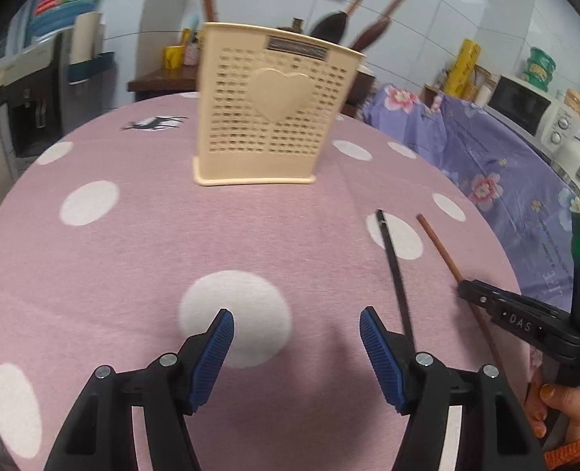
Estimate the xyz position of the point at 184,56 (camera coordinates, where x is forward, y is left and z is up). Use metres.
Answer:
(0.762, 0.453, 0.769)

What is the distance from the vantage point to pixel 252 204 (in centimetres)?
22.3

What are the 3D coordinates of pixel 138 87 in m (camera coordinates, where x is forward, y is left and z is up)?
(0.580, 0.500, 0.494)

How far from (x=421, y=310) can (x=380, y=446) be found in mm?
118

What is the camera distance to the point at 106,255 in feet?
0.480

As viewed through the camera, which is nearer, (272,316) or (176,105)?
(272,316)

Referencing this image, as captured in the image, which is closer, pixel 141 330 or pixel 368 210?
pixel 141 330

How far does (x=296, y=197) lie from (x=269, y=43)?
150 mm

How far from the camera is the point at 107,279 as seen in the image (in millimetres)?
134

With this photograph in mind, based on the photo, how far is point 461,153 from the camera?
76.8cm

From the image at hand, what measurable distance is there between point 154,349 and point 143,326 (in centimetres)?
1.7

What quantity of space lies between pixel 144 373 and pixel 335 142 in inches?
16.00

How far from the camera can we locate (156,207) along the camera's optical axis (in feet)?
0.633

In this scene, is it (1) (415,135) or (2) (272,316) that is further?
(1) (415,135)

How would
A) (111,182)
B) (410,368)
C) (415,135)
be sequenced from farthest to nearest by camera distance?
(415,135) → (111,182) → (410,368)

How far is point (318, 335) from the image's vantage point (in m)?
0.146

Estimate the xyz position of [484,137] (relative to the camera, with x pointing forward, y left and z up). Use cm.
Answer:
(65.6, -73.5, 38.9)

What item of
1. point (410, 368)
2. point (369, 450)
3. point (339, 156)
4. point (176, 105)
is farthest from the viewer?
point (176, 105)

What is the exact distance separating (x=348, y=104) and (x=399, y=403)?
0.819 meters

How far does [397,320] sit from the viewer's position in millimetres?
166

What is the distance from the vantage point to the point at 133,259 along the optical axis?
151 millimetres

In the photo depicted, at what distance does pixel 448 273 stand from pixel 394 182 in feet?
0.555

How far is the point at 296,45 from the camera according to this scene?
0.150 meters
